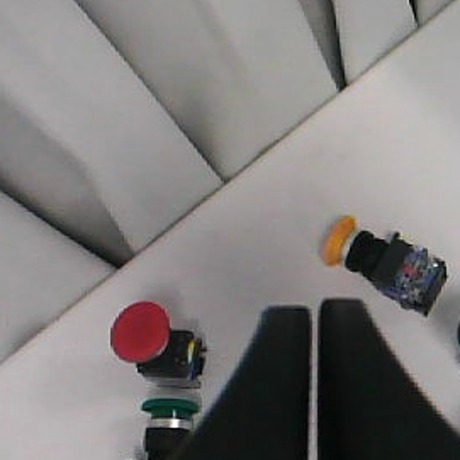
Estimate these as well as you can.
Input: Edge to edge, how wide is the red button @ column 141, row 326? Give it in centimeters.
Output: 3.7 centimetres
